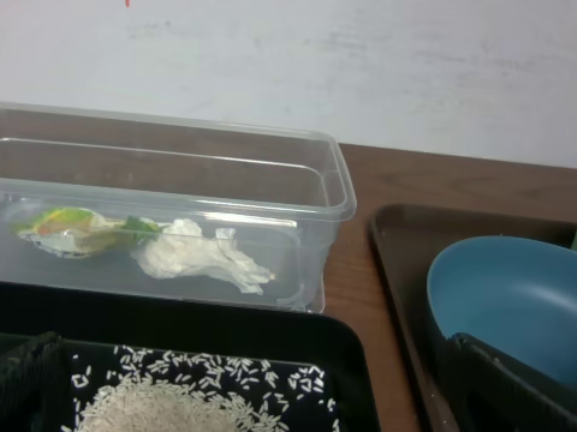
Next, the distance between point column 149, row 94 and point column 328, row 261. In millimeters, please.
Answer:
379 mm
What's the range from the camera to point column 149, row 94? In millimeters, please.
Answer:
Maybe 557 mm.
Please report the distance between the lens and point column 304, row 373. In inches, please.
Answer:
The depth is 10.2 in.
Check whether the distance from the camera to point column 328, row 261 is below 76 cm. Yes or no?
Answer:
yes
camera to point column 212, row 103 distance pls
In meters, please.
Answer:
0.570 m.
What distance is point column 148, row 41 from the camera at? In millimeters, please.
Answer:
Looks like 520 mm.
